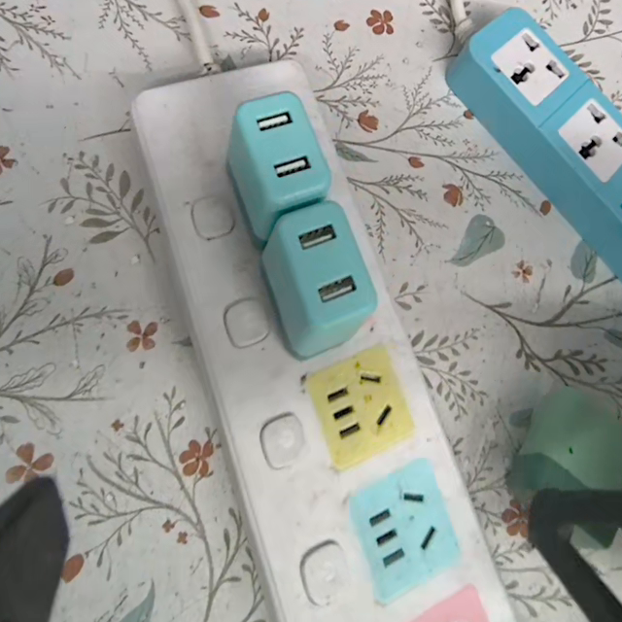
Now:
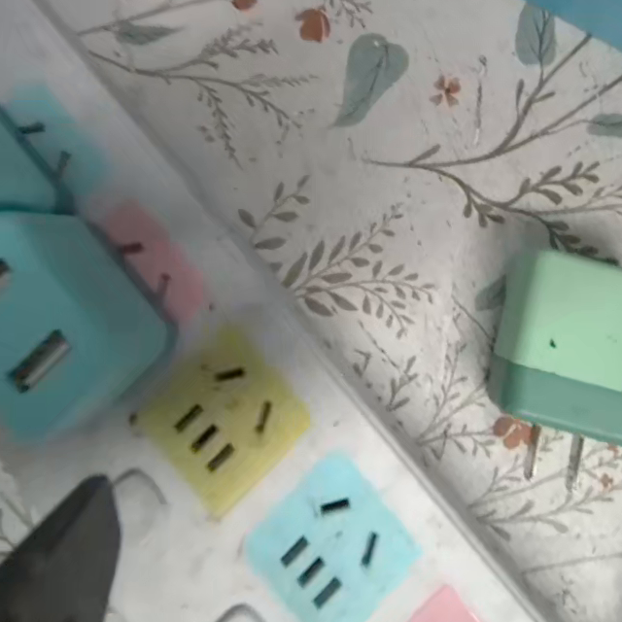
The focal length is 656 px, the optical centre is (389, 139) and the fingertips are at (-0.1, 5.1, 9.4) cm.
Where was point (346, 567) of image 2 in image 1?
[410, 544]
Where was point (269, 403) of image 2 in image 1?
[390, 408]
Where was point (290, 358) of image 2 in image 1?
[410, 383]
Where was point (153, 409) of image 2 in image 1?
[317, 379]
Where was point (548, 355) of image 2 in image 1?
[566, 458]
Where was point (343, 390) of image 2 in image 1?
[438, 420]
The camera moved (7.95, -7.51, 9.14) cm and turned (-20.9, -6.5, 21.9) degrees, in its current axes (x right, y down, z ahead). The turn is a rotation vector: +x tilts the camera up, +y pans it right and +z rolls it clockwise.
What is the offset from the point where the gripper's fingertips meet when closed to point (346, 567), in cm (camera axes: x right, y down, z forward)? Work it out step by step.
Same point in image 1: (410, 544)
Lens distortion: small
Corrected for the turn = (410, 544) rotated by (20.9, 6.5, -21.9) degrees = (568, 229)
Disparity in y = 229 - 567 = -338 px
Pixels from centre = 229 - 139 = 90 px
Depth = (focal length × move down - pixels from centre × move ahead) / disparity = (656 × (-7.51) - 90 × 9.14) / (-338) = (-4926.56 - 822.6) / (-338) = -5749.16 / (-338) = 17.0 cm
Right of the camera ≈ -1.1 cm
Down from the camera ≈ 10.4 cm
From the fingertips = (right, down, depth) - fingertips = (-1.1, 10.4, 17.0) - (-0.1, 5.1, 9.4) = (-1.0, 5.3, 7.6) cm
Between the fingers? no
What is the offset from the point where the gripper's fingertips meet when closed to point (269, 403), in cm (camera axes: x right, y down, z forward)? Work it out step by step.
Same point in image 1: (390, 408)
Lens distortion: small
Corrected for the turn = (390, 408) rotated by (20.9, 6.5, -21.9) degrees = (512, 130)
Disparity in y = 130 - 403 = -273 px
Pixels from centre = 130 - 139 = -9 px
Depth = (focal length × move down - pixels from centre × move ahead) / disparity = (656 × (-7.51) - (-9) × 9.14) / (-273) = (-4926.56 - (-82.26)) / (-273) = -4844.3 / (-273) = 17.7 cm
Right of the camera ≈ -3.2 cm
Down from the camera ≈ 6.7 cm
From the fingertips = (right, down, depth) - fingertips = (-3.2, 6.7, 17.7) - (-0.1, 5.1, 9.4) = (-3.1, 1.6, 8.3) cm
Between the fingers? no
